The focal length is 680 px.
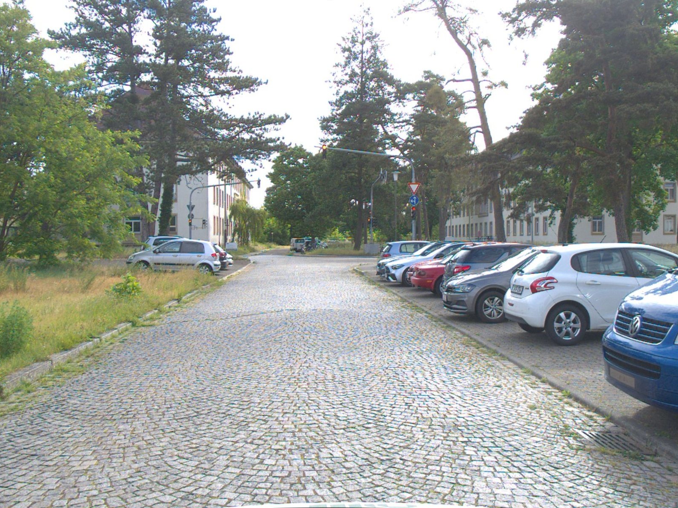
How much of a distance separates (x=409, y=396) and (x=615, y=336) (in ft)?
6.48

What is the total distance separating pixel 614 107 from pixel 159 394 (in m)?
25.8

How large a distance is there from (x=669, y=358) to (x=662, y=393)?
28 centimetres

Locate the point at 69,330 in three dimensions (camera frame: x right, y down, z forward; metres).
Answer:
(-4.18, 1.13, 10.55)

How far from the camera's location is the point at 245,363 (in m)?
8.52

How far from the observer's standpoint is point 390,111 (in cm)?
7550

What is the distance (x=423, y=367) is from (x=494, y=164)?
21.9 m

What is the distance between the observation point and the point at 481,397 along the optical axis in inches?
270

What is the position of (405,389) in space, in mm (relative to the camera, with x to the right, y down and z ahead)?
(688, 1343, 7128)

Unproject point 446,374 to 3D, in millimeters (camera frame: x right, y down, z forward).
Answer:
(1235, 1323, 7912)

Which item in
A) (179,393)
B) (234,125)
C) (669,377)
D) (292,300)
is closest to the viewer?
(669,377)

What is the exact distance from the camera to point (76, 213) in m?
24.7

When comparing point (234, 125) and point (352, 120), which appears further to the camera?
point (352, 120)

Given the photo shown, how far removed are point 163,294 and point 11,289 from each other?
4709 mm

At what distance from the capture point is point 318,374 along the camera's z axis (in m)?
7.78

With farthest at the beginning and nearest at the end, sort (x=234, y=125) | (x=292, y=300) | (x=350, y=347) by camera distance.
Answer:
(x=234, y=125) > (x=292, y=300) > (x=350, y=347)

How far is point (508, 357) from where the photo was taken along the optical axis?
9638mm

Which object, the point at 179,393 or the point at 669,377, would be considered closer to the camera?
the point at 669,377

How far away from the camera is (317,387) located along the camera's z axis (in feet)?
23.4

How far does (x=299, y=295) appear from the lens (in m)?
18.7

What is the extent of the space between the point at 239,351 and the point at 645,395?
5268 millimetres

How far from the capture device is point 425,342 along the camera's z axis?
10.5 m

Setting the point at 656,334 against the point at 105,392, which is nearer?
the point at 656,334
